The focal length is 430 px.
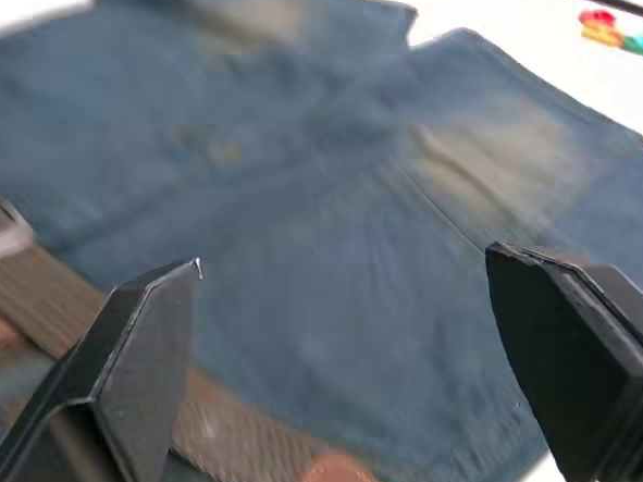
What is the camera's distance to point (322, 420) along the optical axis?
0.186 meters

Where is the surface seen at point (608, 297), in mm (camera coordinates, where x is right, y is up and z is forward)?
(46, -9, 70)

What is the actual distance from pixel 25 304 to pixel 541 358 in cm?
21.2

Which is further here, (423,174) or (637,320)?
(423,174)

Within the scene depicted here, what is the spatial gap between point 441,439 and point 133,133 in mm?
252

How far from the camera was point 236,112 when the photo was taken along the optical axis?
0.989ft

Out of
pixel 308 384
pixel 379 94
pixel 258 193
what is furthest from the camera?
pixel 379 94

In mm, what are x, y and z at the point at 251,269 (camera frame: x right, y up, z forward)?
(-37, -15, 228)

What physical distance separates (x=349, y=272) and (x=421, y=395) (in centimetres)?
7.4

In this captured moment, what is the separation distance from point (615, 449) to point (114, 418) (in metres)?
0.074

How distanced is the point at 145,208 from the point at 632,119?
0.410m

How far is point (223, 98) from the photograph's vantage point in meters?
0.311

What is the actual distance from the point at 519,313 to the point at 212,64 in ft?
1.049

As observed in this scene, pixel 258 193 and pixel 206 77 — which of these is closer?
pixel 258 193

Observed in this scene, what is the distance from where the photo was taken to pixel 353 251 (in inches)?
9.73

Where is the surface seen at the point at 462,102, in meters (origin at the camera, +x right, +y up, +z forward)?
(0.113, 0.110, 0.344)

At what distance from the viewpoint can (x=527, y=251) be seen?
0.090m

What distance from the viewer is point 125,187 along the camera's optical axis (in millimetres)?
246

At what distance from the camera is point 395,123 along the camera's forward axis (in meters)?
0.306

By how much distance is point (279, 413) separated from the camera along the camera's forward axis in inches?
7.27

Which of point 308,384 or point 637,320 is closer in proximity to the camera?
point 637,320

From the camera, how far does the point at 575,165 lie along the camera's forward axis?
32.5 cm

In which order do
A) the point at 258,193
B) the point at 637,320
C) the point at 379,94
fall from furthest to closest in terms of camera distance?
the point at 379,94
the point at 258,193
the point at 637,320
